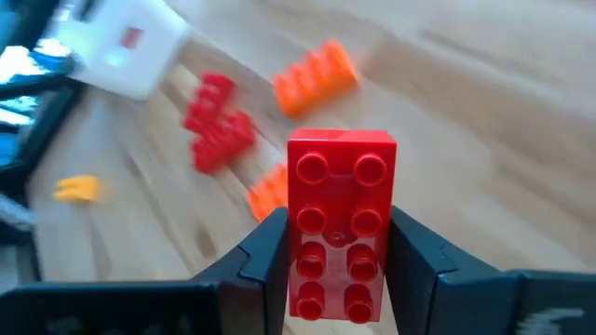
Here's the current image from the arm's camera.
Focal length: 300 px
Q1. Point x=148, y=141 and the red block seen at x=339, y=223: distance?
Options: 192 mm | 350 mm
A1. 350 mm

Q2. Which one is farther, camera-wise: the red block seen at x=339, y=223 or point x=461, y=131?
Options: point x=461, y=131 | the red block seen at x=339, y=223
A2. point x=461, y=131

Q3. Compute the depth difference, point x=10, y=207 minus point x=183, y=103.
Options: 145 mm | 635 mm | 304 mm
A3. 145 mm

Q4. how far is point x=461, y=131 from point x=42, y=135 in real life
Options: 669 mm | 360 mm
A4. 669 mm

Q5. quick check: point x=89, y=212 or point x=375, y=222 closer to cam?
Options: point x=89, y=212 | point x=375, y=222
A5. point x=375, y=222

